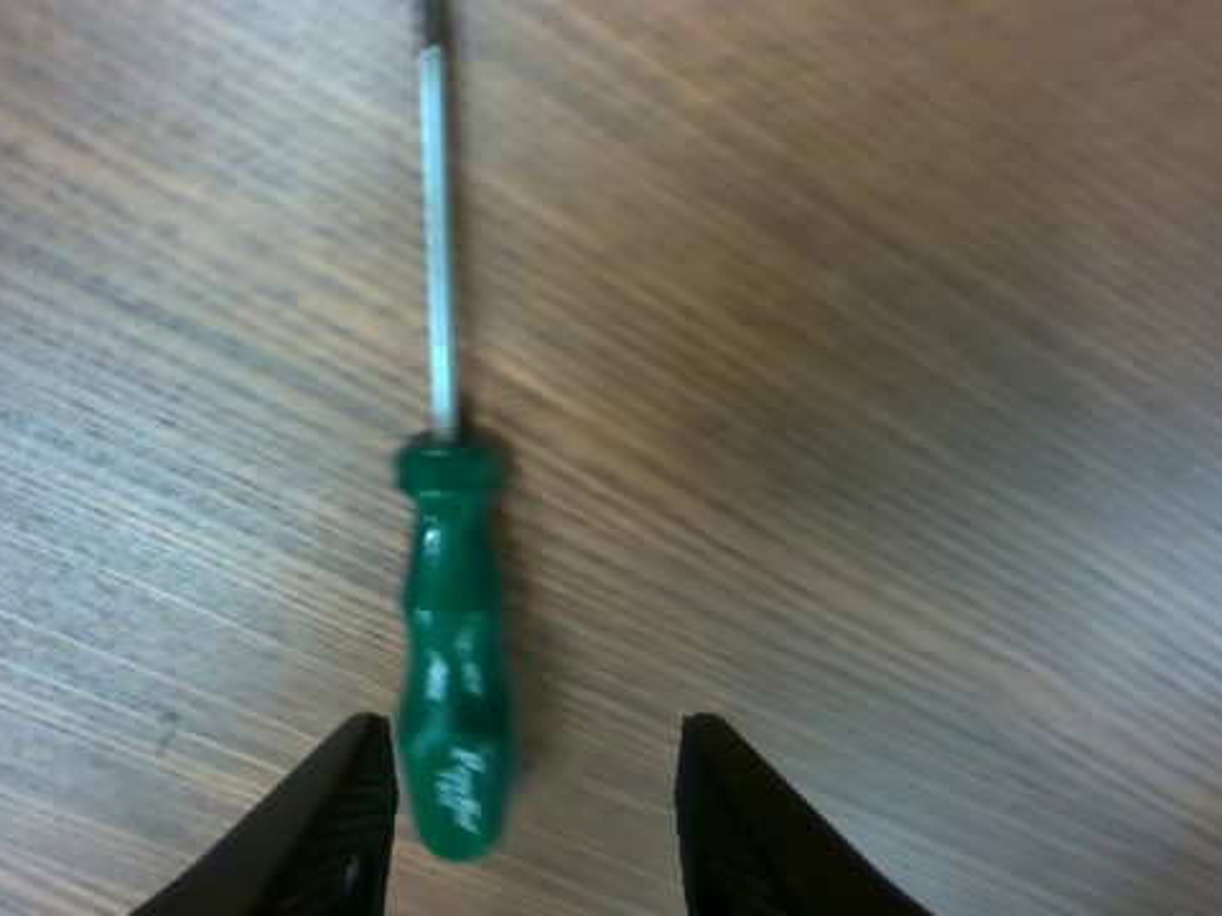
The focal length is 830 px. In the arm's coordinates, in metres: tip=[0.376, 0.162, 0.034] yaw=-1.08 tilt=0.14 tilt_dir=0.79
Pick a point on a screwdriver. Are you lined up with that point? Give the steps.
Screwdriver: at (454, 736)
Going straight down, the gripper lands at: (552, 574)
Offset right in the image ≈ -0.014 m
Offset up in the image ≈ -0.020 m
Image right, in the arm's axes = (cos(yaw), sin(yaw)) = (cos(-1.08), sin(-1.08)) = (0.471, -0.882)
Image up, in the arm's axes = (-sin(yaw), cos(yaw)) = (0.882, 0.471)
Move = offset right × image right + offset up × image up = -0.014 × (0.471, -0.882) + (-0.020) × (0.882, 0.471) = (-0.024, 0.003) m
Goal = tip + move = (0.376, 0.162) + (-0.024, 0.003) = (0.352, 0.165) m
Length of the move = √((-0.024)² + 0.003²) = 0.024 m
Lined up (within 0.02 m)? 0.024 ≥ 0.02, so no
